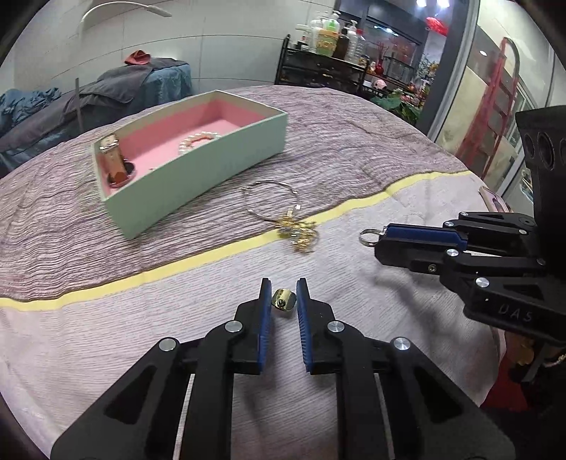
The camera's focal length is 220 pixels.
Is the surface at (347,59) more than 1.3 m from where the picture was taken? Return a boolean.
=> false
